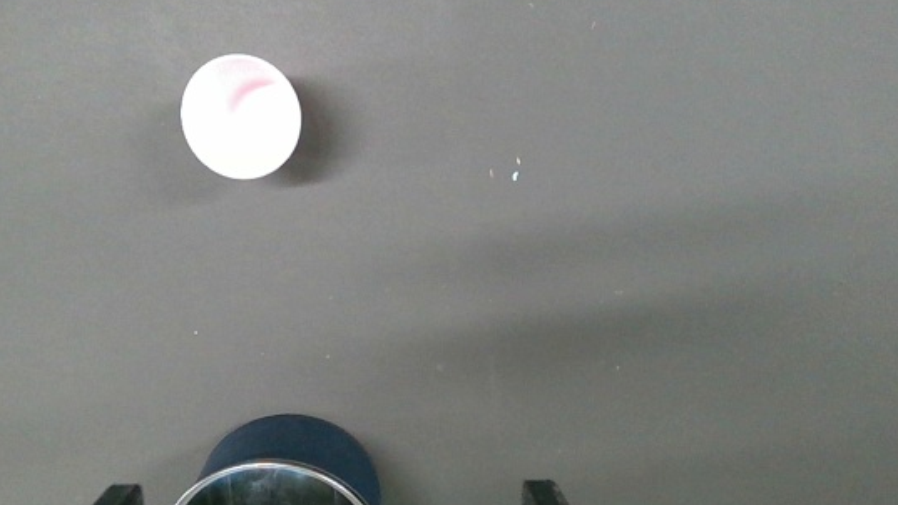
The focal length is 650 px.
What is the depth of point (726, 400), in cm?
54.6
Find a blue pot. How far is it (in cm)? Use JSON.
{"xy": [293, 455], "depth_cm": 48.8}
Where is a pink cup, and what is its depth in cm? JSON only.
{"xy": [239, 116], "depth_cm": 47.8}
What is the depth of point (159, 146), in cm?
49.6
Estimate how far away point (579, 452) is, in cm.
56.2
